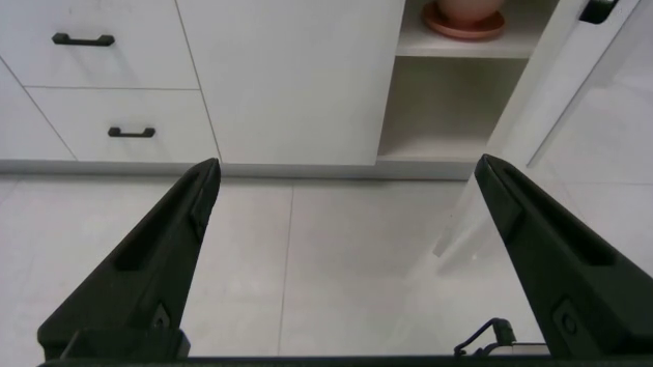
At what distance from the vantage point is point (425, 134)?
0.91 m

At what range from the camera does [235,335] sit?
2.219 feet

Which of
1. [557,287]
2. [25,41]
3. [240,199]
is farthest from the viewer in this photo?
[240,199]

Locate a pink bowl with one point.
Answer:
[472,6]

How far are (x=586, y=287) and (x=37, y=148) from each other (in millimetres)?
1071

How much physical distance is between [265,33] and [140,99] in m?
0.31

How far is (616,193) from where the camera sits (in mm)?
958

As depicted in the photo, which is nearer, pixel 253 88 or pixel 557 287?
pixel 557 287

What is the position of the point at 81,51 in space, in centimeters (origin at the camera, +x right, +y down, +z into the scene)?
(-45.9, -24.8, 64.8)

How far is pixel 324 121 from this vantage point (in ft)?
2.46

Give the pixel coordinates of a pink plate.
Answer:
[464,32]

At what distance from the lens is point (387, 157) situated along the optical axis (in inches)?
33.46

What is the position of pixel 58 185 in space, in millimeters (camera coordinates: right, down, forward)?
(-724, 4, 926)

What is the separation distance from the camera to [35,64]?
0.67 meters

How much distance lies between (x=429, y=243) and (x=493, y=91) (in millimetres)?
491

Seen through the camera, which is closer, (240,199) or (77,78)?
(77,78)

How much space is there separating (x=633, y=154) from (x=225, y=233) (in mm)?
1239

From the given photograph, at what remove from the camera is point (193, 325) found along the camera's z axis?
688mm

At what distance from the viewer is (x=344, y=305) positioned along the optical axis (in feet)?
2.36
